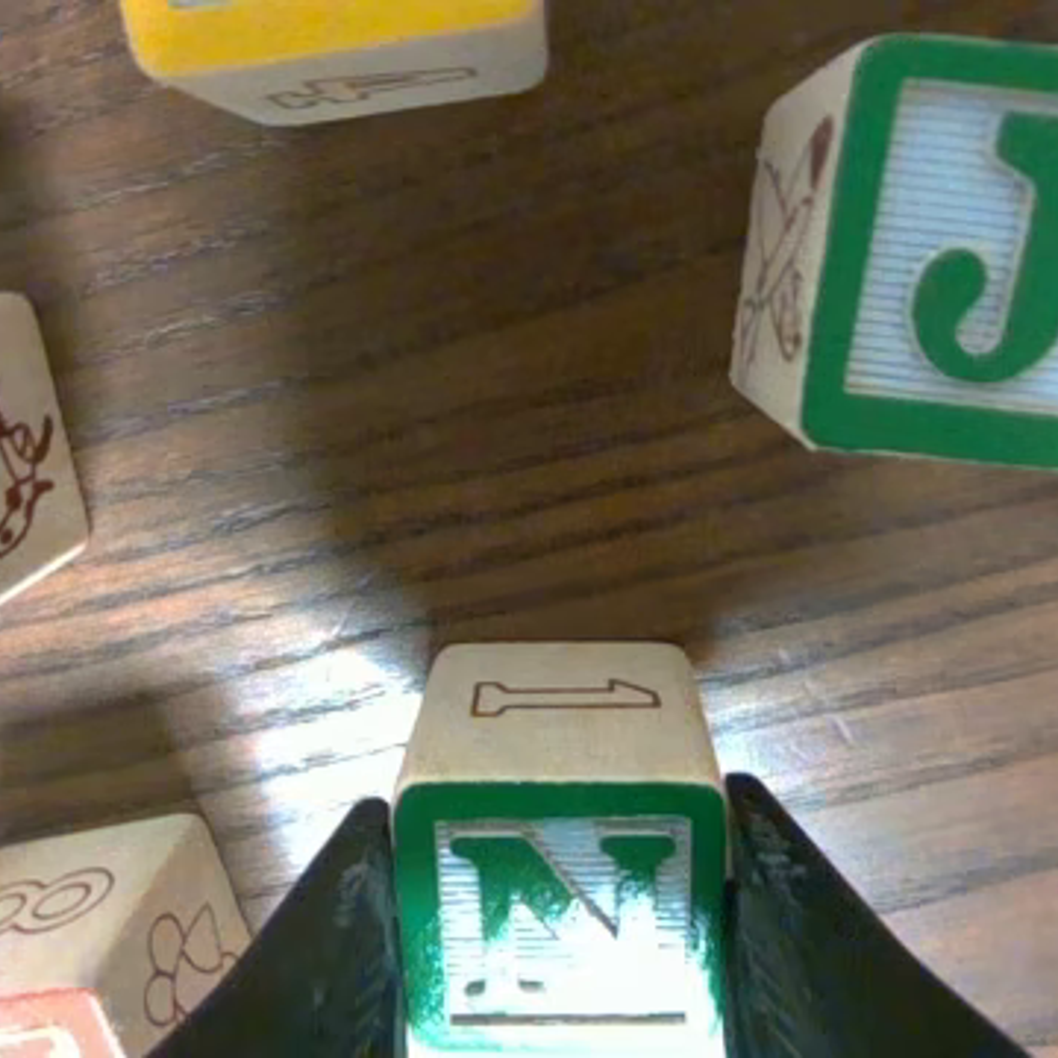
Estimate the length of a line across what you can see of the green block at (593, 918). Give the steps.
Physical span ≈ 2.8 cm
Endpoints: (404, 918), (721, 918)
Span in pixels = 721 − 404 = 317 px
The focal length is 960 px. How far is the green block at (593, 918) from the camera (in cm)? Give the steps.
Depth = focal length × physical span ÷ span in pixels = 960 × 2.8 ÷ 317 = 8.5 cm
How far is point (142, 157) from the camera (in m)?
0.099
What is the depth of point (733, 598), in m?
0.110
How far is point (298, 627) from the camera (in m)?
0.113
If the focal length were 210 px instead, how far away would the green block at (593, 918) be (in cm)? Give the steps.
Depth = focal length × physical span ÷ span in pixels = 210 × 2.8 ÷ 317 = 1.9 cm
